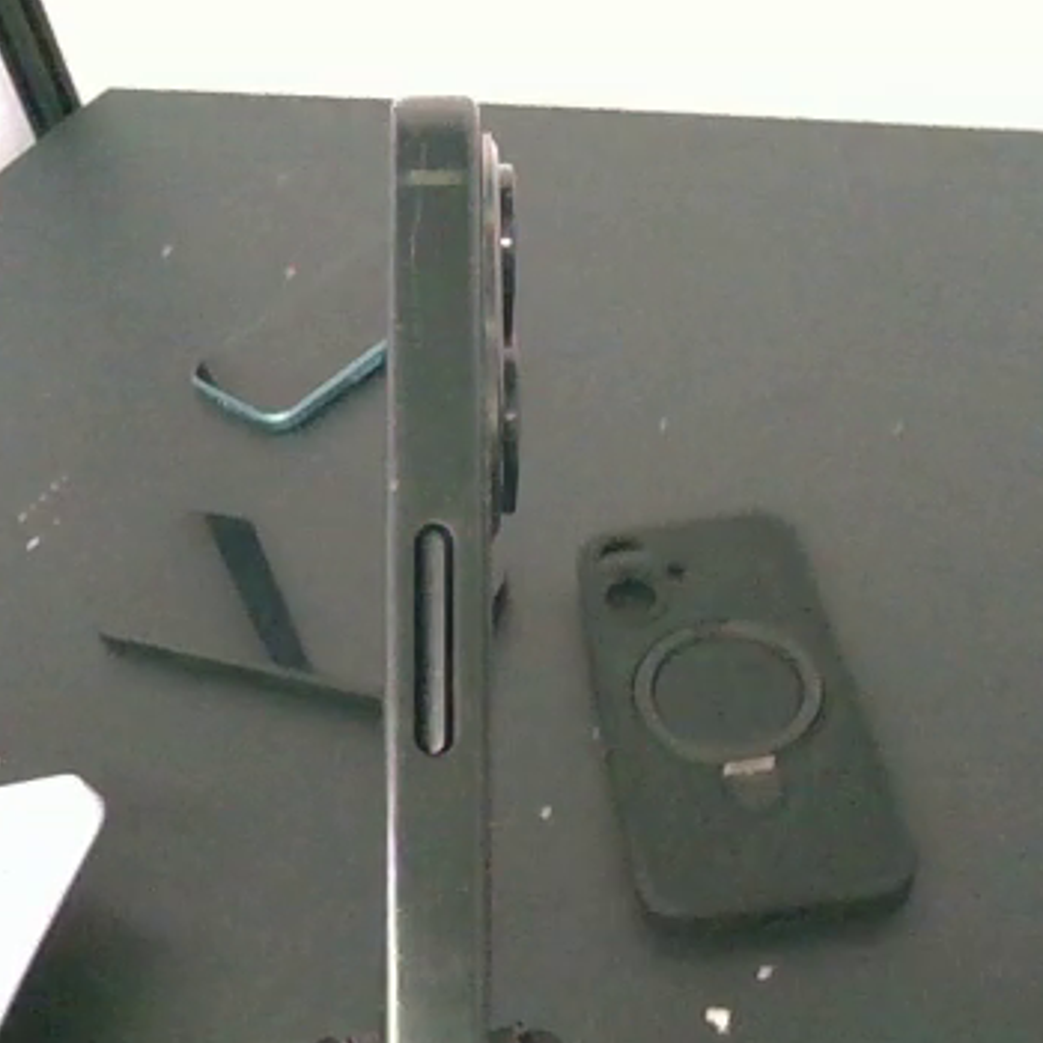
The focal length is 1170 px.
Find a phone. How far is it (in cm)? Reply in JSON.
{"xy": [755, 803], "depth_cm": 32.4}
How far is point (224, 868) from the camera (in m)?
0.36
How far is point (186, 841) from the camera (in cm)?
37.0
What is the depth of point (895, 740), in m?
0.34
